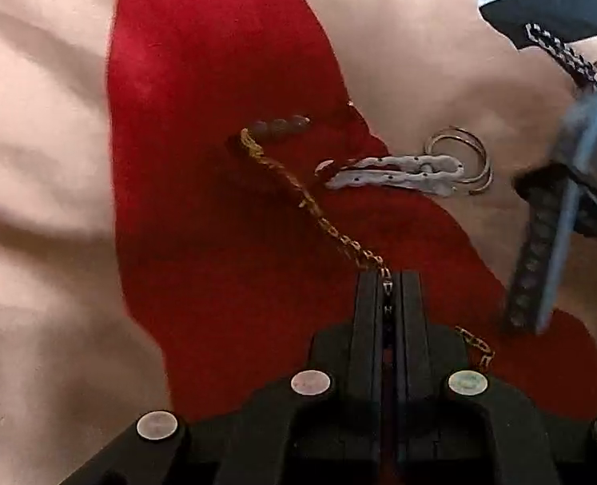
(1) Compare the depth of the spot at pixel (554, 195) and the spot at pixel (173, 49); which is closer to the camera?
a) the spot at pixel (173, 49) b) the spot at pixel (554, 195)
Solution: b) the spot at pixel (554, 195)
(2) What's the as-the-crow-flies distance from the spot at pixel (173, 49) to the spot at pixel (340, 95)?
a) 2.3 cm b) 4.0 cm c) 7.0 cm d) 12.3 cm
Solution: c) 7.0 cm
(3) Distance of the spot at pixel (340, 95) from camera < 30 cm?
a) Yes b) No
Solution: a) Yes
